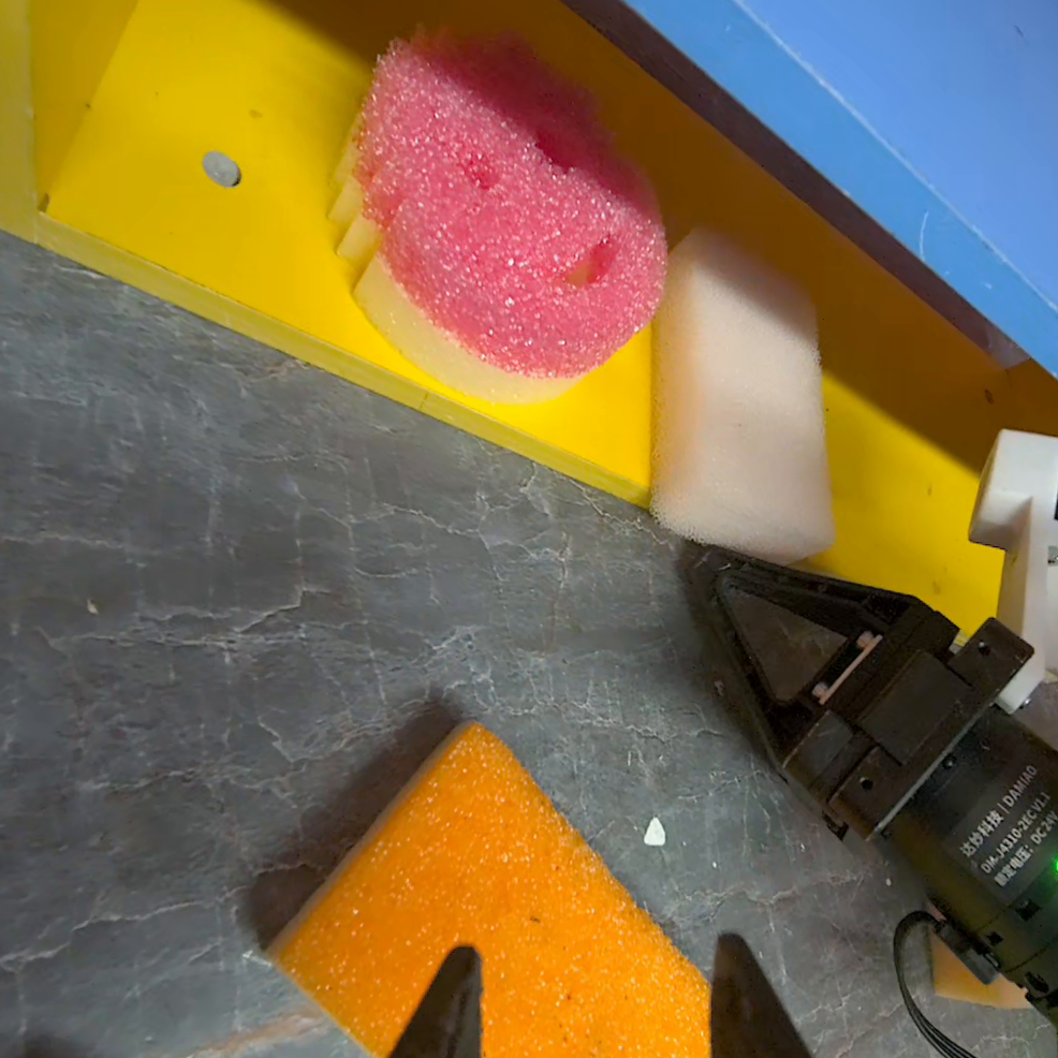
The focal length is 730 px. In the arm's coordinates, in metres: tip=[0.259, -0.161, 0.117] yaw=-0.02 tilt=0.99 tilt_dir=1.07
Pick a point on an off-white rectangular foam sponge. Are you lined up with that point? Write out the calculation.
Off-white rectangular foam sponge: at (745, 491)
Spot straight below the gripper: (356, 936)
Gap right in the image: about 0.119 m
Gap up in the image: about 0.129 m
Image right, in the arm's axes = (cos(yaw), sin(yaw)) = (cos(-0.02), sin(-0.02)) = (1.000, -0.020)
Image up, in the arm's axes = (-sin(yaw), cos(yaw)) = (0.020, 1.000)
Move = gap right * image right + gap up * image up = 0.119 * (1.000, -0.020) + 0.129 * (0.020, 1.000) = (0.122, 0.127) m
New position = tip + move = (0.259, -0.161) + (0.122, 0.127) = (0.381, -0.034) m
Distance to move = sqrt(0.122^2 + 0.127^2) = 0.176 m
Lined up (within 0.02 m)? 0.176 >= 0.02, so no
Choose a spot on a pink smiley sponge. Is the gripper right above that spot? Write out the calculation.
Pink smiley sponge: at (494, 214)
Spot straight below the gripper: (356, 936)
Gap right in the image: about 0.008 m
Gap up in the image: about 0.172 m
Image right, in the arm's axes = (cos(yaw), sin(yaw)) = (cos(-0.02), sin(-0.02)) = (1.000, -0.020)
Image up, in the arm's axes = (-sin(yaw), cos(yaw)) = (0.020, 1.000)
Move = gap right * image right + gap up * image up = 0.008 * (1.000, -0.020) + 0.172 * (0.020, 1.000) = (0.011, 0.172) m
New position = tip + move = (0.259, -0.161) + (0.011, 0.172) = (0.270, 0.011) m
Distance to move = sqrt(0.011^2 + 0.172^2) = 0.172 m
Lined up (within 0.02 m)? 0.172 >= 0.02, so no
